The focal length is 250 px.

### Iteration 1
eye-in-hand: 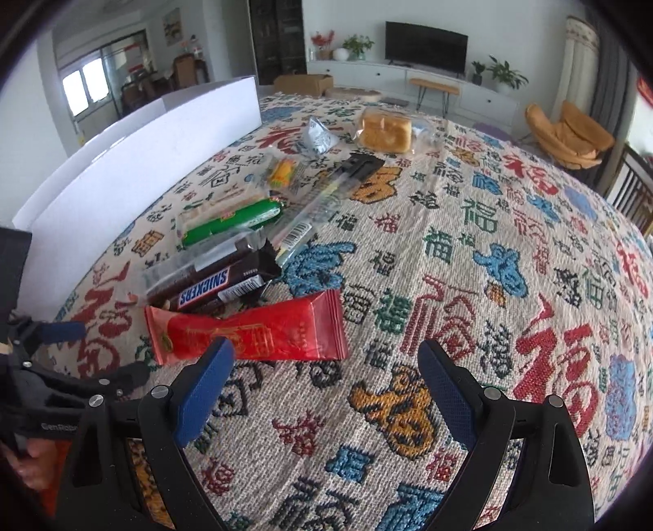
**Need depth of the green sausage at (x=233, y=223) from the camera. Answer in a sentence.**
The camera is 201 millimetres from the green sausage at (x=233, y=223).

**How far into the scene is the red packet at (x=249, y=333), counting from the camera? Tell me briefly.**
Approximately 134 millimetres.

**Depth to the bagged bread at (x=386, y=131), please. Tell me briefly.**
Roughly 280 millimetres.

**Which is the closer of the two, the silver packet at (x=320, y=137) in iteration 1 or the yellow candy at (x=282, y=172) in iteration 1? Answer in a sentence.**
That would be the yellow candy.

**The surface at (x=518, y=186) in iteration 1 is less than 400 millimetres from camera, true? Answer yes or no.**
yes


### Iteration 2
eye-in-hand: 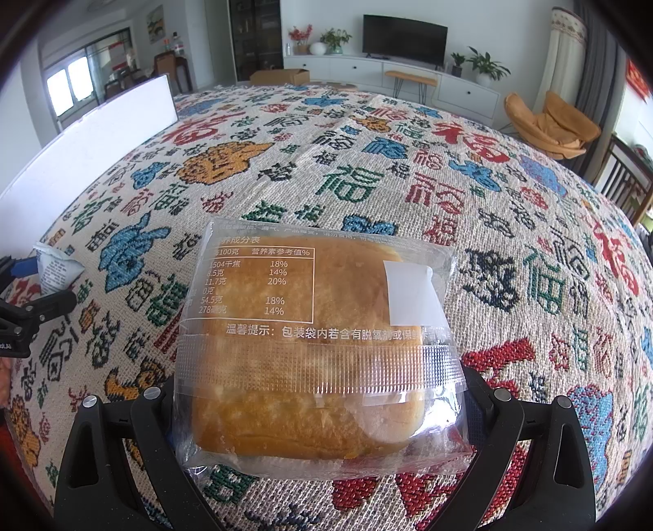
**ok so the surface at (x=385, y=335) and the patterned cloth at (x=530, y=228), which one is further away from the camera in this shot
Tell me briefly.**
Looks like the patterned cloth at (x=530, y=228).

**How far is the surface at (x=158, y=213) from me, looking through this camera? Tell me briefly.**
180 millimetres, roughly.

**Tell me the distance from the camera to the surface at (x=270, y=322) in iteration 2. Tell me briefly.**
Close to 75 millimetres.

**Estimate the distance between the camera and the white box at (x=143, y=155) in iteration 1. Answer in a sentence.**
The depth is 225 millimetres.

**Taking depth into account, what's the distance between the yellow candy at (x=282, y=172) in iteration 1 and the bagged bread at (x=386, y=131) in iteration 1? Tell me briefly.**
Estimated: 148 millimetres.

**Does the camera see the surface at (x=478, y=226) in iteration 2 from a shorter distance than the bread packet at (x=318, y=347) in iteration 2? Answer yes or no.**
no

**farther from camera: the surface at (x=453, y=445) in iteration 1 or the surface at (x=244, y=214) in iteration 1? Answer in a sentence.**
That's the surface at (x=244, y=214) in iteration 1.

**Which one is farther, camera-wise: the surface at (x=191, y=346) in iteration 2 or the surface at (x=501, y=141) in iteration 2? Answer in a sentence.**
The surface at (x=501, y=141) in iteration 2 is farther.

